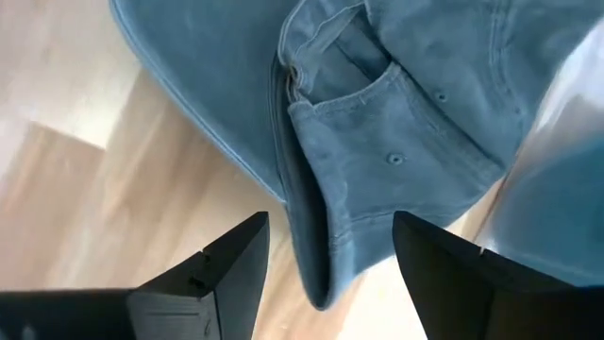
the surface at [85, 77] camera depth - 146 millimetres.
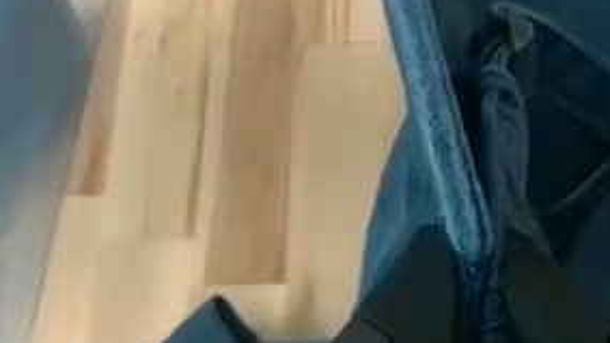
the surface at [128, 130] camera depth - 366 millimetres.
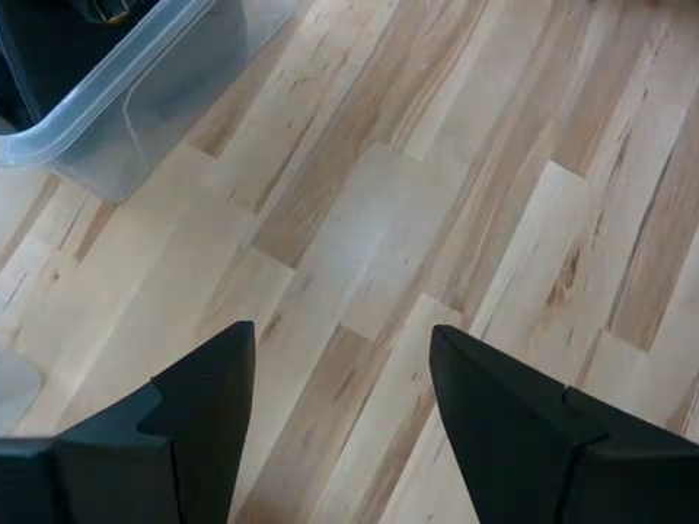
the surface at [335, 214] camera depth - 353 millimetres.
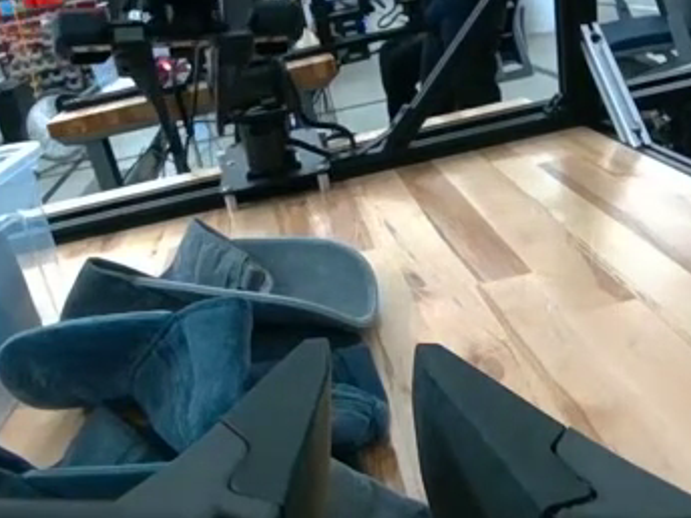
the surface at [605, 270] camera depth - 461 millimetres.
